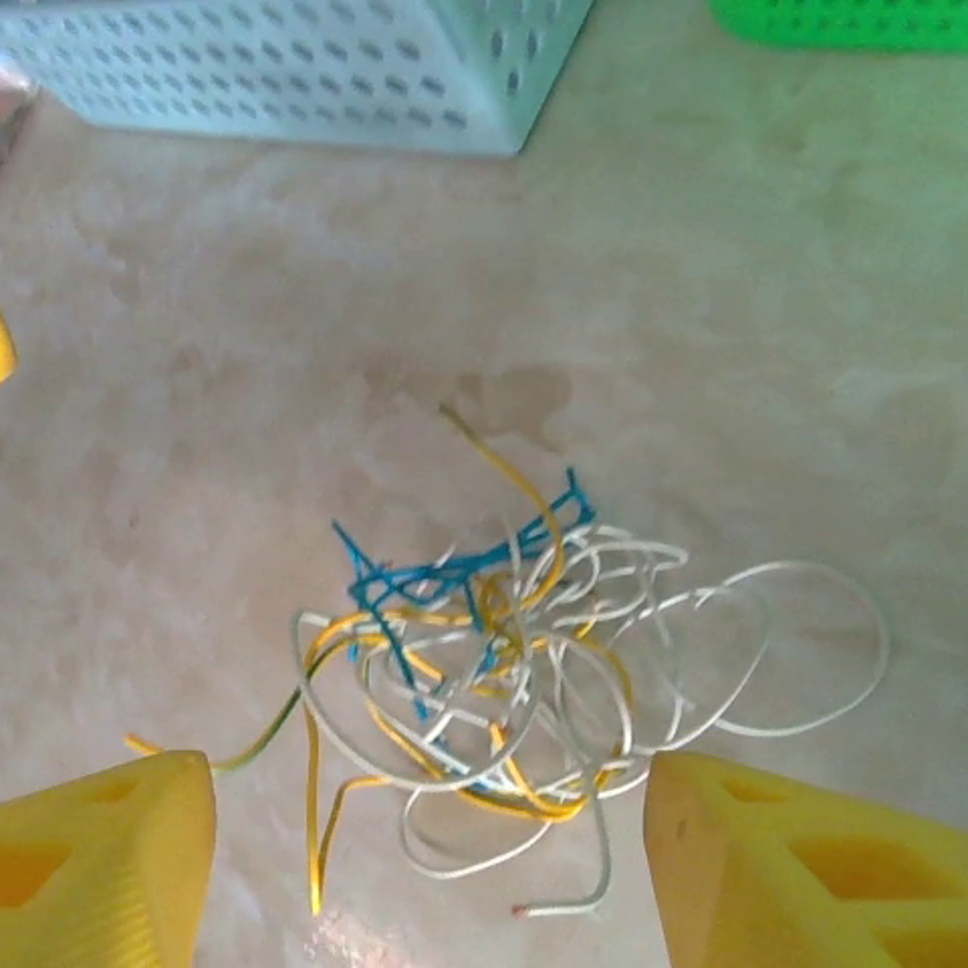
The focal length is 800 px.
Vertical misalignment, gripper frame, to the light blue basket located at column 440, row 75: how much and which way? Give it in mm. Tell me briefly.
Approximately 82 millimetres up.

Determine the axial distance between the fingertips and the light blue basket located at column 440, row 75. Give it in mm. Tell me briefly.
The light blue basket located at column 440, row 75 is 200 millimetres ahead.

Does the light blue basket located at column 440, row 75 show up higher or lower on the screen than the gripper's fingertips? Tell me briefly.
In the shot, the light blue basket located at column 440, row 75 appears higher than the gripper's fingertips.

